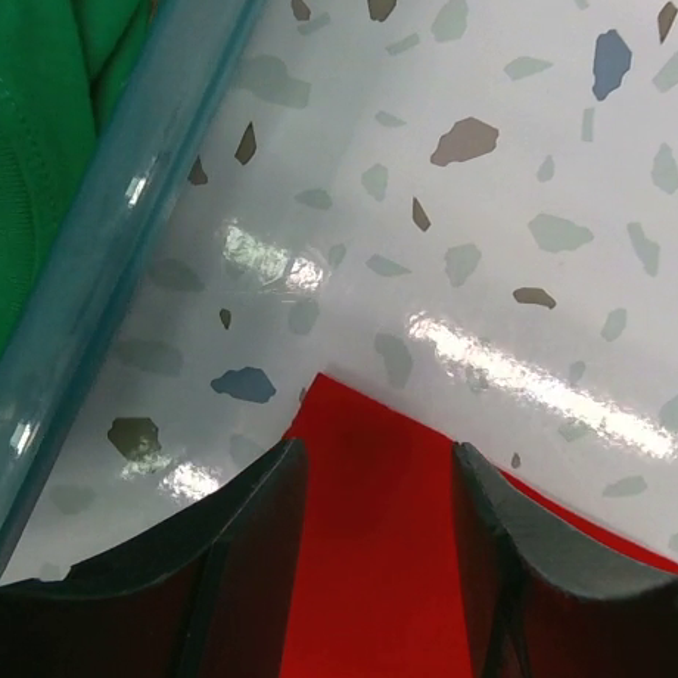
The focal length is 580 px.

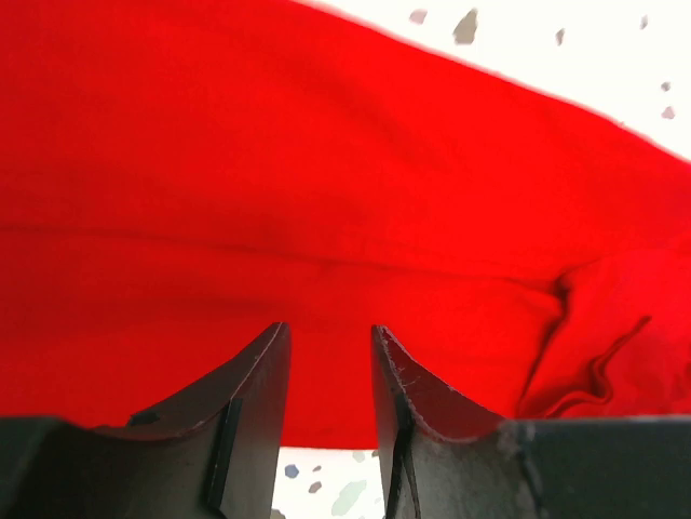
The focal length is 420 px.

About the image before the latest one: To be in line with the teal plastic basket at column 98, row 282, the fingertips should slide 1.7 in to the left.
